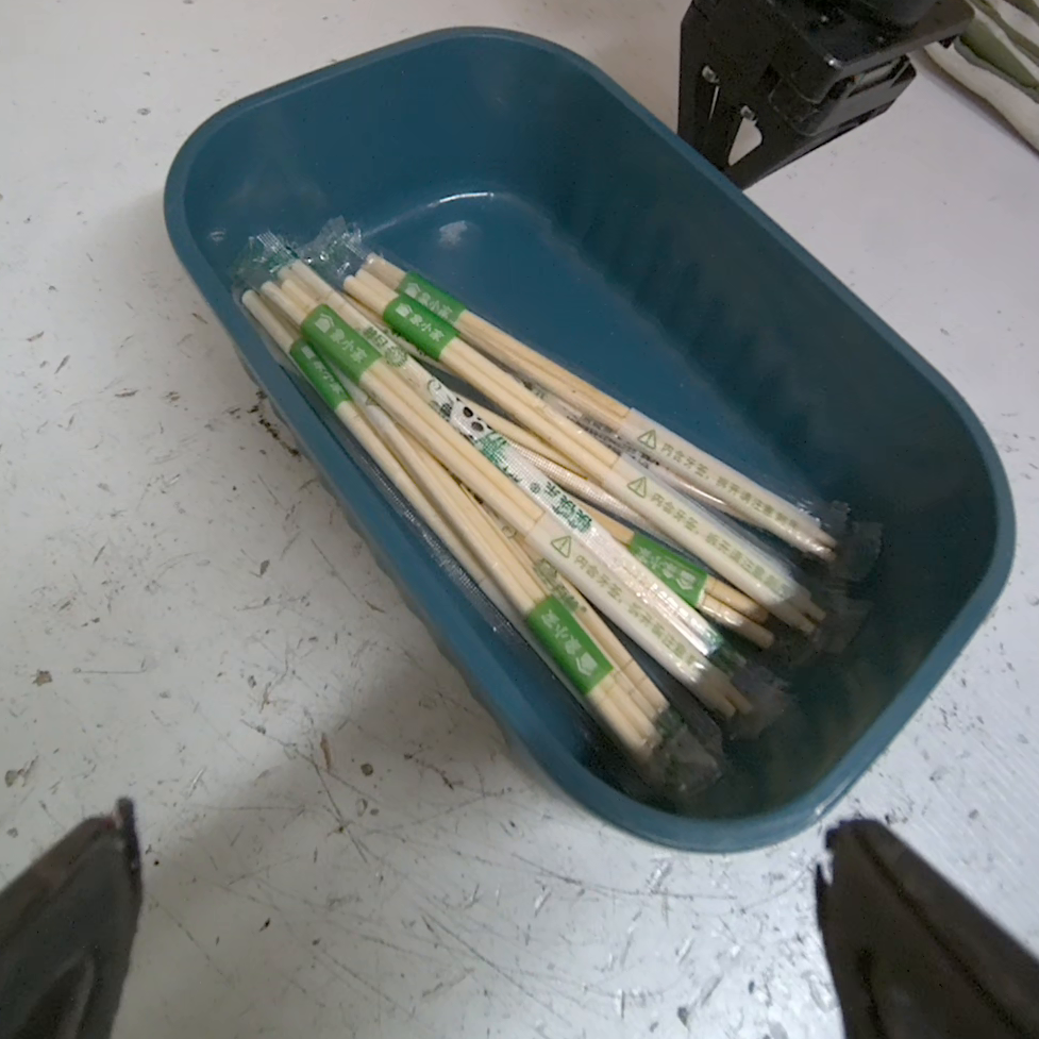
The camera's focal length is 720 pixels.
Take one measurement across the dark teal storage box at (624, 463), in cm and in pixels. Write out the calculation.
Physical size: about 26.3 cm
Endpoints: (240, 101), (902, 726)
Apparent size = sqrt((902 - 240)^2 + (726 - 101)^2) = 910 px
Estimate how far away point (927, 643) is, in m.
0.178
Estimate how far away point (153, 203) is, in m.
0.290
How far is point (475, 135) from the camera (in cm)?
31.3
